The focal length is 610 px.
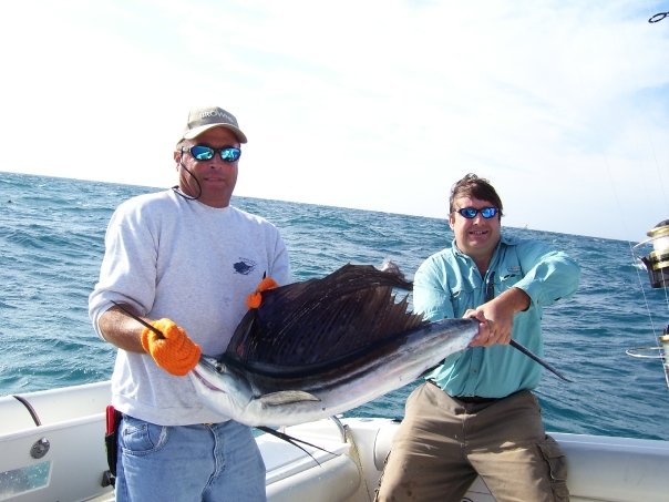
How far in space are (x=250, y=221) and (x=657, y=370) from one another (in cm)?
720

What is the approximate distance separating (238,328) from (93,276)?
9210mm

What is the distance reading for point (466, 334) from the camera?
2.09 m

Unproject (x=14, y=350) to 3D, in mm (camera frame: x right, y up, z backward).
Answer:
(-3237, -1010, -6195)

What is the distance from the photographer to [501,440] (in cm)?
265

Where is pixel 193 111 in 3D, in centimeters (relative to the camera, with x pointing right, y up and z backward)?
(-48, 47, -207)

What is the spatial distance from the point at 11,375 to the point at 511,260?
15.8ft

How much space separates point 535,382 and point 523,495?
589 mm

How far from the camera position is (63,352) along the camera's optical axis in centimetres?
629

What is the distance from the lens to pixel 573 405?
5977 millimetres

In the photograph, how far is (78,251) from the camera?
12.6m

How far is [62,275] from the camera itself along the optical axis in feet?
33.0

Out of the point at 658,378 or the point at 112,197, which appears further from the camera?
the point at 112,197

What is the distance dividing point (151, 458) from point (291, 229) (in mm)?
19239

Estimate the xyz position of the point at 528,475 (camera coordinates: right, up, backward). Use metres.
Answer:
(0.79, -0.91, -2.48)

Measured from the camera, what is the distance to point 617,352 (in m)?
8.42

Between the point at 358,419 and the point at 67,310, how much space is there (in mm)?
5498

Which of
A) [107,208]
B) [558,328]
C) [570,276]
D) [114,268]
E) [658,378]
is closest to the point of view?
[114,268]

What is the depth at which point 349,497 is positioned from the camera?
10.5ft

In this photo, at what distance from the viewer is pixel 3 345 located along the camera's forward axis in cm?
628

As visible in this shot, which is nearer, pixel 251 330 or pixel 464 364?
pixel 251 330

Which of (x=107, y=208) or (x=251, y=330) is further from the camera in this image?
(x=107, y=208)

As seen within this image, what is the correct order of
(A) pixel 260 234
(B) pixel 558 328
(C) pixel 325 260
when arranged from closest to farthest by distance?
(A) pixel 260 234, (B) pixel 558 328, (C) pixel 325 260
